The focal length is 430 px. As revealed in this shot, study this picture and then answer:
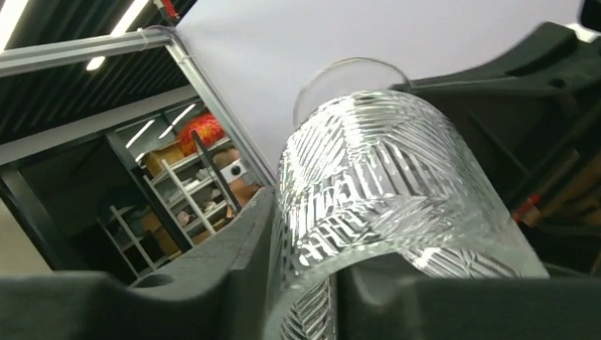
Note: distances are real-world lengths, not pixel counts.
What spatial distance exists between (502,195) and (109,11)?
3.245m

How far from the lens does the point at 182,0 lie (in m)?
3.441

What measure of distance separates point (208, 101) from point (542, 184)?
2.870 feet

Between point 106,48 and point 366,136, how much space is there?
0.850 m

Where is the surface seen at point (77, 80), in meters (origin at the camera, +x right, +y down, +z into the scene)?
(-1.894, -0.762, 3.722)

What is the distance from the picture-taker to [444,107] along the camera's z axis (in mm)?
185

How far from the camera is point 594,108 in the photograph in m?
0.195

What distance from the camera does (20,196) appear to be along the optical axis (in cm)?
394.7

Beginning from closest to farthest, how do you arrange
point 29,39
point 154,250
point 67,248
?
point 29,39, point 67,248, point 154,250

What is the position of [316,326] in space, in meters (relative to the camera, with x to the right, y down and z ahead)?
(0.005, 0.042, 0.120)

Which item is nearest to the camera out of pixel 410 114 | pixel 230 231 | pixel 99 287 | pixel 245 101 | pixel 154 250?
pixel 99 287

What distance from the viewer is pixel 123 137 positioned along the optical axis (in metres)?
4.638

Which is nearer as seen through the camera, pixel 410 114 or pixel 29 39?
pixel 410 114

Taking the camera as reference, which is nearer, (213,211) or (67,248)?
(67,248)

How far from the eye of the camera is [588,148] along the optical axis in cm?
20.5

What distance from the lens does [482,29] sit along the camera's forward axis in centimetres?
68.0

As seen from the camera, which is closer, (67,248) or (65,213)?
(67,248)

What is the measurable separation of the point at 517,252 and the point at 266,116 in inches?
34.81

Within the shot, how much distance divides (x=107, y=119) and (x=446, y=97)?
4790 millimetres

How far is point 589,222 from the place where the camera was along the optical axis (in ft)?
0.823

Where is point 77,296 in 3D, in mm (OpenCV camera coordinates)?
(-17, 10, 34)

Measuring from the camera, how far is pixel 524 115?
0.650ft

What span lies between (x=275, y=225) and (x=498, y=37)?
684 mm
